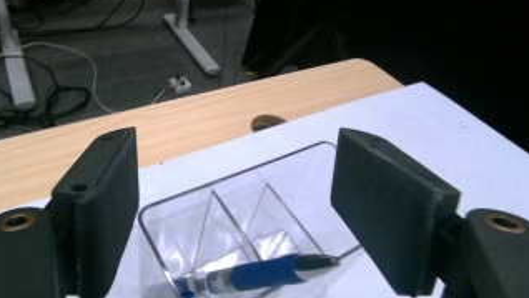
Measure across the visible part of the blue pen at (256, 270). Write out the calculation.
Physical size ≈ 1.1 cm
Opposite edges: (254, 261), (260, 287)
Size in the image = √((260 − 254)² + (287 − 261)²) = 27 px
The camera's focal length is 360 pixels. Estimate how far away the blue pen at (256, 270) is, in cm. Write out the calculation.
Depth = focal length × physical size / size in the image = 360 × 1.1 / 27 = 14.7 cm
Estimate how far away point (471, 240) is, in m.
0.065
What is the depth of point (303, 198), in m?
0.235
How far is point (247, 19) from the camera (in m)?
1.917
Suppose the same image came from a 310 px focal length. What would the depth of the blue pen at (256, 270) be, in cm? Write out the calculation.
Depth = focal length × physical size / size in the image = 310 × 1.1 / 27 = 12.6 cm
